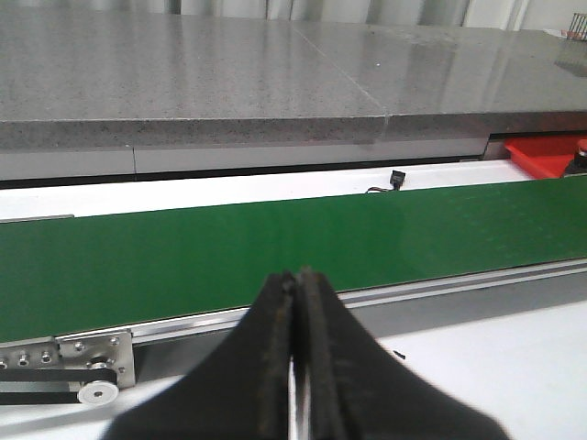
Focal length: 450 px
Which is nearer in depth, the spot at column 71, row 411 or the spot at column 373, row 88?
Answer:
the spot at column 71, row 411
